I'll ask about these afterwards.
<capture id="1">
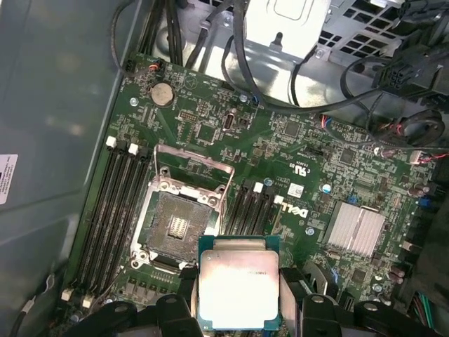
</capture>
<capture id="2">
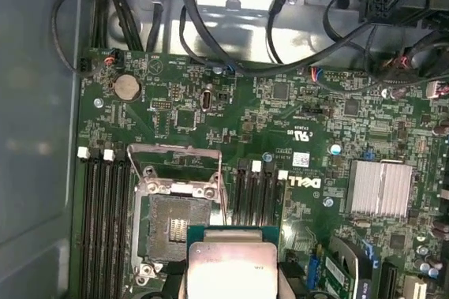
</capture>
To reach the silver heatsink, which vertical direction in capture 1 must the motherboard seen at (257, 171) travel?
Down
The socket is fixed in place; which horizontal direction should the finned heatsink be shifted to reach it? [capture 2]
Left
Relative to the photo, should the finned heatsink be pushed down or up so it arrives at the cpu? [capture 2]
Down
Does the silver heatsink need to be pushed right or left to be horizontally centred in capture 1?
Left
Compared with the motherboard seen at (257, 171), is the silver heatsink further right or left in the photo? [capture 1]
Right
